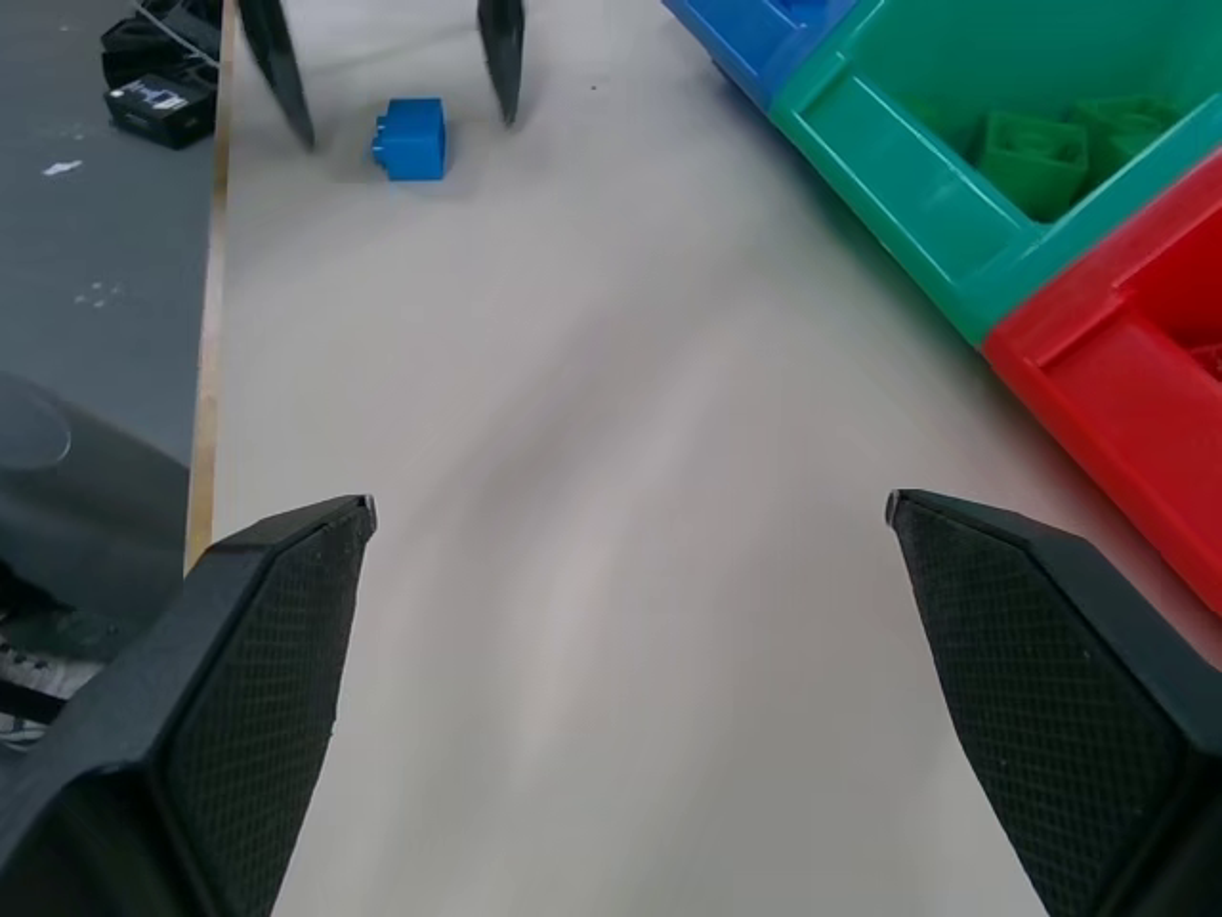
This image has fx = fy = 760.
If a plate must go to the right of both the green block at (1033, 161) and the blue block at (409, 142) in the image, which one must it go beside, the green block at (1033, 161) or the blue block at (409, 142)?
=> The green block.
Tap the green block at (1033, 161) on its side farthest from the blue block at (409, 142). Does it scoot left or right as the camera sees it?
=> Left.
